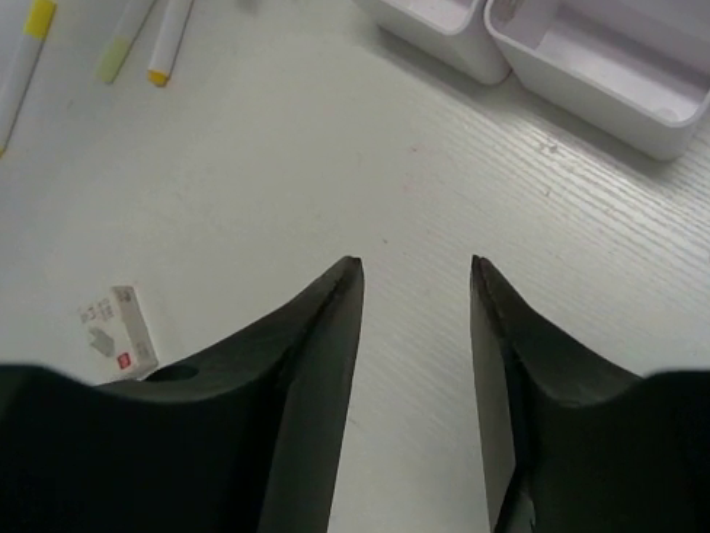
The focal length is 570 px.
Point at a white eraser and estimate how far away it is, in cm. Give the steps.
Location: (114, 325)
Edges: (89, 345), (144, 326)
Span in pixels = sqrt((144 - 89)^2 + (345 - 326)^2) = 58 px
Real span: about 3.5 cm
Depth = focal length * real span / span in pixels = 570 * 3.5 / 58 = 34.4 cm
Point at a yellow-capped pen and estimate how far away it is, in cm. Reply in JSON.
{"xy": [37, 26], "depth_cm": 41.7}
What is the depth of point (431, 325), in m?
0.298
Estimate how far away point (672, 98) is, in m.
0.272
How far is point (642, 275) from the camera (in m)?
0.269
